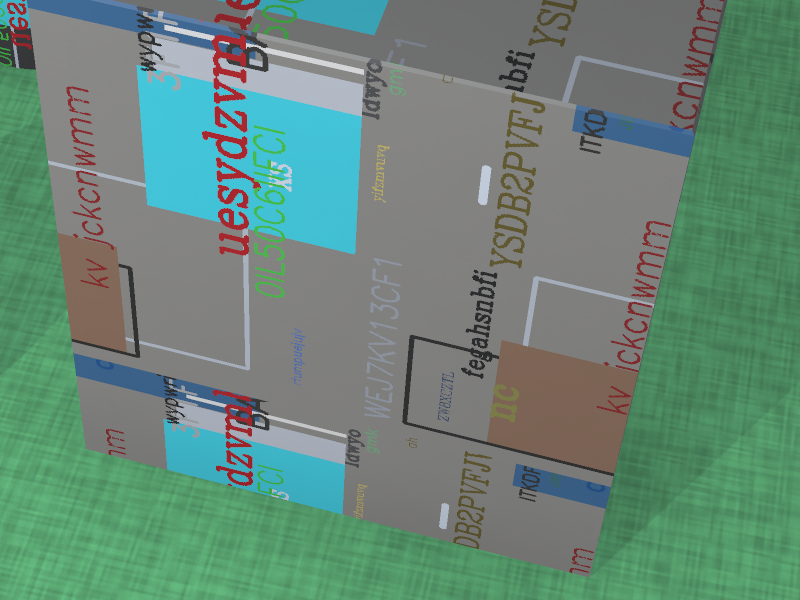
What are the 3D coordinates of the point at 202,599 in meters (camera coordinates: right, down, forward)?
(-0.059, 0.089, 0.586)

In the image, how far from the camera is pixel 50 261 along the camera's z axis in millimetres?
665

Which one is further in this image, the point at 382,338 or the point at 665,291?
the point at 665,291

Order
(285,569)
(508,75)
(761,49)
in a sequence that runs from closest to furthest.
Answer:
(508,75) < (285,569) < (761,49)

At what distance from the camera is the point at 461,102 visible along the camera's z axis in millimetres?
458

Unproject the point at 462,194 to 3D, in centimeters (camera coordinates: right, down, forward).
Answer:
(1.5, -2.6, 48.2)

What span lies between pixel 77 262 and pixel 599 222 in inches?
6.05

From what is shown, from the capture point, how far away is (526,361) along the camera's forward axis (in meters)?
0.525

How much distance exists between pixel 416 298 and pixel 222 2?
0.098 metres

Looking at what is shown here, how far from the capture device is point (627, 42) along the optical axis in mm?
464

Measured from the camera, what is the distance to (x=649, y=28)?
46.7 cm

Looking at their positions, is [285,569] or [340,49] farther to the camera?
[285,569]

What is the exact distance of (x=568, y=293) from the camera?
0.500 meters

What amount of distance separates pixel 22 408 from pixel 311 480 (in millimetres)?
100

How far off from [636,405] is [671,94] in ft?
0.667

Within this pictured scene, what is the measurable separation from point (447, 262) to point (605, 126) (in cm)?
6.9

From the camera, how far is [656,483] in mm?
621

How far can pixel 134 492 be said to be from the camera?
1.998 ft

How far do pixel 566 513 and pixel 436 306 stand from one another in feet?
0.300

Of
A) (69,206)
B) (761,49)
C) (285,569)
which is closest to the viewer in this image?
(69,206)

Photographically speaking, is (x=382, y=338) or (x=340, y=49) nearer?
(x=340, y=49)

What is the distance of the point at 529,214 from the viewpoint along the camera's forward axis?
481 mm

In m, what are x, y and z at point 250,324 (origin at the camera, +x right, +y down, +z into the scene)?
(-0.041, 0.007, 0.545)
